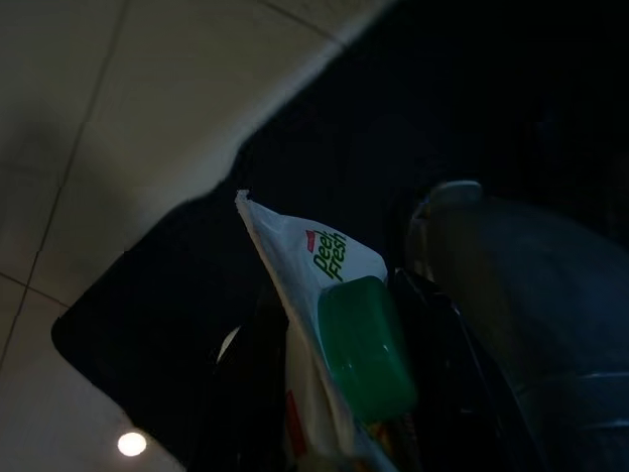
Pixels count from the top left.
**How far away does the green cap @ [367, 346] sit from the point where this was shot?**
about 7.2 cm

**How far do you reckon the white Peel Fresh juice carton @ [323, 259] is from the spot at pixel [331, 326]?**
about 2.1 cm

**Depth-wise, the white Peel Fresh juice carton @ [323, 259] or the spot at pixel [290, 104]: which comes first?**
the white Peel Fresh juice carton @ [323, 259]

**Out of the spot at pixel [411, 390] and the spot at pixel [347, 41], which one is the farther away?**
the spot at pixel [347, 41]

